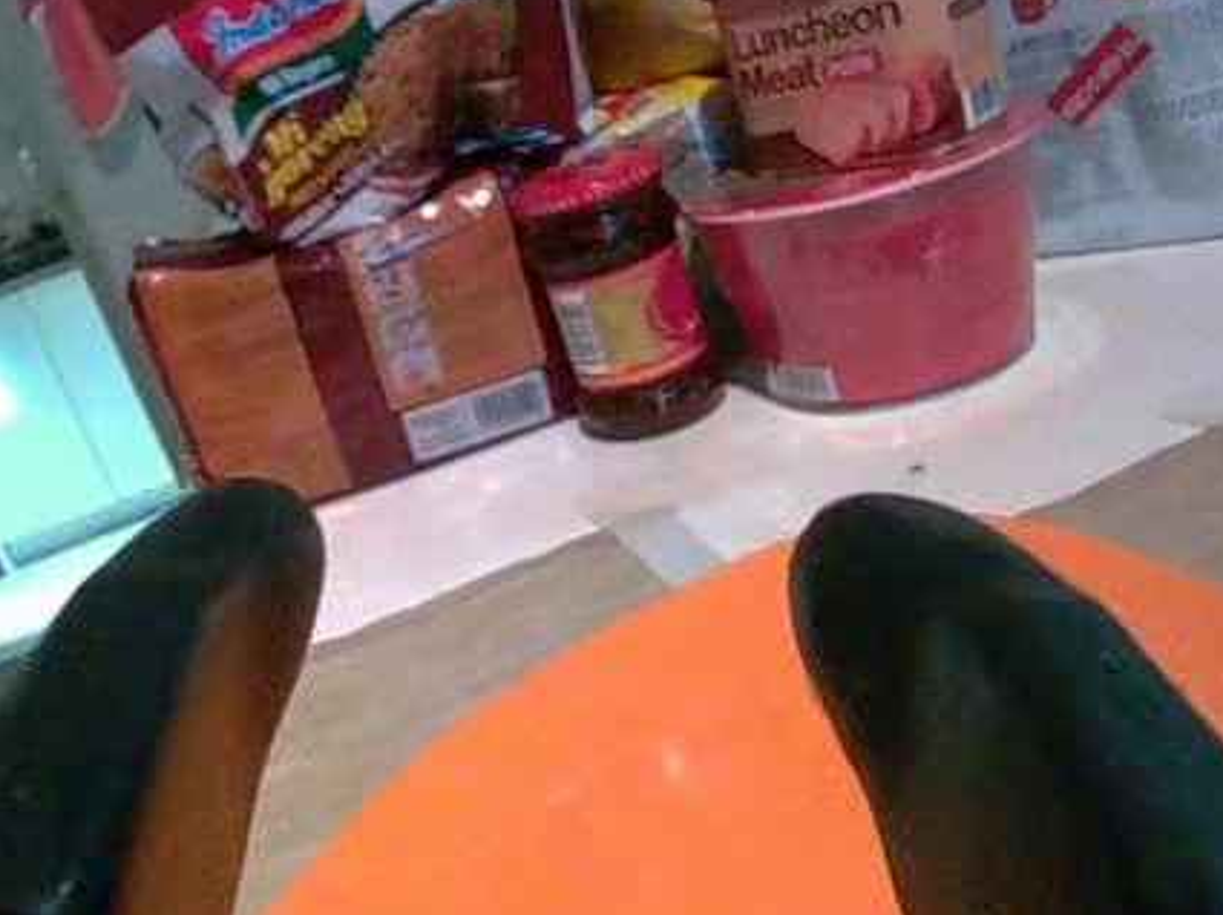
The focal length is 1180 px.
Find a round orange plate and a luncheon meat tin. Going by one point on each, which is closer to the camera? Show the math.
Round orange plate: at (686, 904), depth ~ 23.3 cm
Luncheon meat tin: at (856, 38), depth ~ 39.7 cm
Depths: 23.3 < 39.7
Answer: round orange plate
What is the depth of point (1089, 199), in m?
0.489
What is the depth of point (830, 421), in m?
0.441
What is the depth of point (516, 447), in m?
0.518
